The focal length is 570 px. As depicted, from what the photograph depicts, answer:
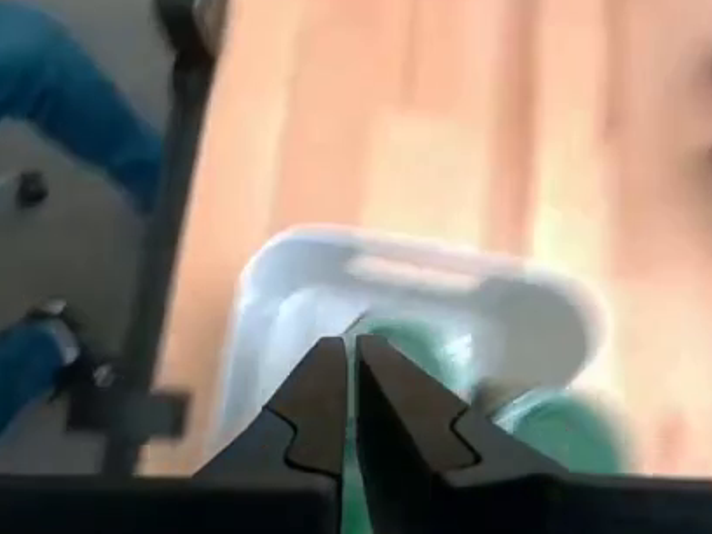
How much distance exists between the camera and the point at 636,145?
0.33 meters

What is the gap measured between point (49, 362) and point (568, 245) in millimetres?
767

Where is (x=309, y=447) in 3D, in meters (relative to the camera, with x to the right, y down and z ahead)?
(-0.005, 0.020, 0.063)

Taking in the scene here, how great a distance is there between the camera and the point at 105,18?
1.17m

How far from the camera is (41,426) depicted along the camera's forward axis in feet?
3.13

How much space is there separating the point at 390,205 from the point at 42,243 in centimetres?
96.2

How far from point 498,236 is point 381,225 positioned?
62 mm

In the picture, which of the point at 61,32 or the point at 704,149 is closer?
the point at 704,149

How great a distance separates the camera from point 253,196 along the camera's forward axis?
0.30 meters

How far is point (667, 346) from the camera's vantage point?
304 millimetres

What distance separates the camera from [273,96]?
315 mm

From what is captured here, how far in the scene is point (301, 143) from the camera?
311mm

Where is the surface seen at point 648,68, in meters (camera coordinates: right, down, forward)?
(0.164, -0.113, 0.337)

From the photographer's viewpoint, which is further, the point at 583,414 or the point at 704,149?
the point at 704,149

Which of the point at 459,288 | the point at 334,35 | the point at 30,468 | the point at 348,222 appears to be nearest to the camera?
the point at 459,288

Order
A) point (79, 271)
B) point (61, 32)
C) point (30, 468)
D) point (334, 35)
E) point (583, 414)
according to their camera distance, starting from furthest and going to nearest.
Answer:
point (79, 271), point (30, 468), point (61, 32), point (334, 35), point (583, 414)

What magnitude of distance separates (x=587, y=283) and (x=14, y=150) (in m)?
1.14

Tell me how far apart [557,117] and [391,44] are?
10.2cm

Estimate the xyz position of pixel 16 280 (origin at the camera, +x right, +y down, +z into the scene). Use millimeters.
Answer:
(-652, 25, 1015)

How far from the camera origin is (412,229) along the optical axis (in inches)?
12.04

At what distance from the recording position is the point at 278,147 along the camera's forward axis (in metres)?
0.31

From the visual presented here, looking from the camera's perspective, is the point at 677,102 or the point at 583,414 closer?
the point at 583,414

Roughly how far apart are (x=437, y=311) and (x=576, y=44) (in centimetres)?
17.9
